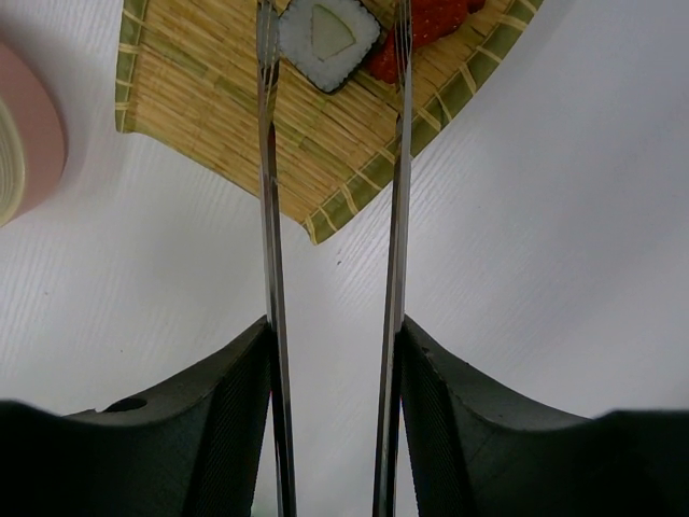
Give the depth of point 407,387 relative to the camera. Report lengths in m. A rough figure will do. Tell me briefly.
In this image, the depth of point 407,387 is roughly 0.12 m.

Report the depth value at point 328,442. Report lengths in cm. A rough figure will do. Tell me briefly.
The z-distance from the camera to point 328,442 is 36 cm.

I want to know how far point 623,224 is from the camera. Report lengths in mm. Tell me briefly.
Relative to the camera, point 623,224 sits at a depth of 260 mm.

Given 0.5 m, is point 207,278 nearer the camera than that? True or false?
True

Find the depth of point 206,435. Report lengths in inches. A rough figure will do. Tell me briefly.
In camera coordinates, point 206,435 has a depth of 3 in.

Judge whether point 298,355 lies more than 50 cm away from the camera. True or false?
False

